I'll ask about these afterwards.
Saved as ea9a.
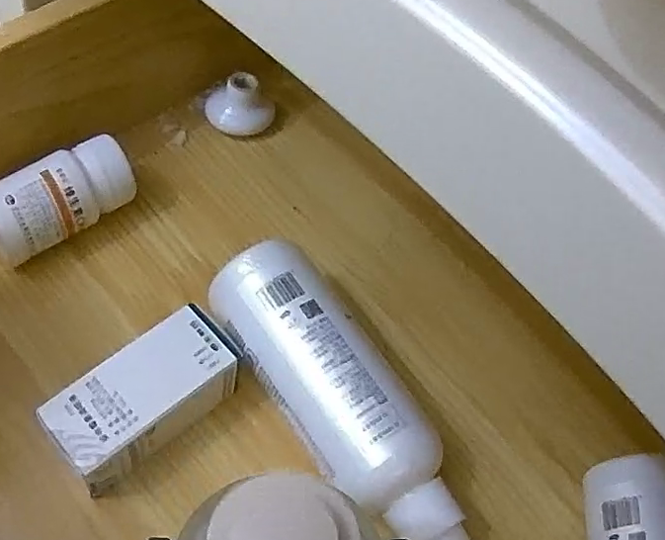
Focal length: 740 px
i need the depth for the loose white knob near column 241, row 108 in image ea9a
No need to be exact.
I'd say 0.31 meters.
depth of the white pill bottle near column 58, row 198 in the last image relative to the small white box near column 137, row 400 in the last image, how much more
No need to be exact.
Roughly 0.03 meters farther from the camera.
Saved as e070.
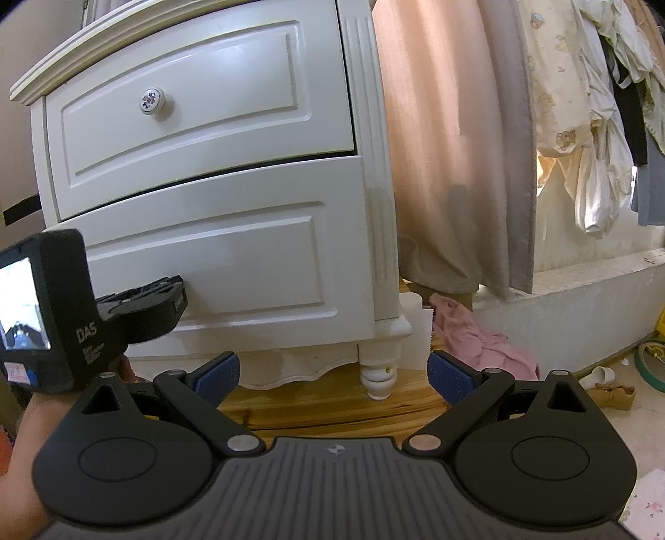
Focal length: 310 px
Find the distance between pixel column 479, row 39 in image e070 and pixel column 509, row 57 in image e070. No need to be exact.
Just about 0.10 meters.
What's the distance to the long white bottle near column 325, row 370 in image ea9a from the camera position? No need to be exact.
0.23 meters, roughly.
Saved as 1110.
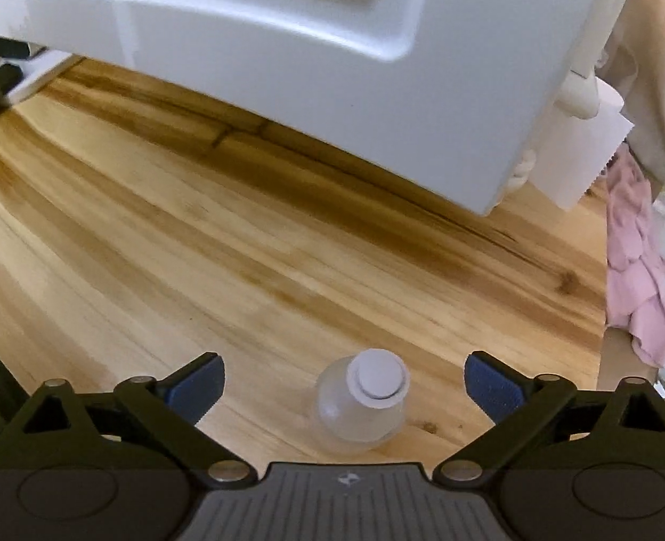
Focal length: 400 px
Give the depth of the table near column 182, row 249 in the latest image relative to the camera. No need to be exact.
That's 0.26 meters.
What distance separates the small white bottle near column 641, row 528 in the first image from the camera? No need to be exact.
0.21 meters or so.
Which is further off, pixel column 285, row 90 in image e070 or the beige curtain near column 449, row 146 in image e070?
The beige curtain near column 449, row 146 in image e070 is deeper.
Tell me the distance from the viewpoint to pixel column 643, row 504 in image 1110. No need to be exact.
0.04 meters, roughly.
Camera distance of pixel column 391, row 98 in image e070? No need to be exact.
Approximately 0.67 meters.
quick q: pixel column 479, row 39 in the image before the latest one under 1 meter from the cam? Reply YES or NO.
YES
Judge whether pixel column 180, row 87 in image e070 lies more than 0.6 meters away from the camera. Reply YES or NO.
NO
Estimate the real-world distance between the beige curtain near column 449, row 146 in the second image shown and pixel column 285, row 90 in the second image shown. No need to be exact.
Straight line: 0.63 meters.
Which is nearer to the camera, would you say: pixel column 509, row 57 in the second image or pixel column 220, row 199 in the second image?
Pixel column 220, row 199 in the second image, it seems.
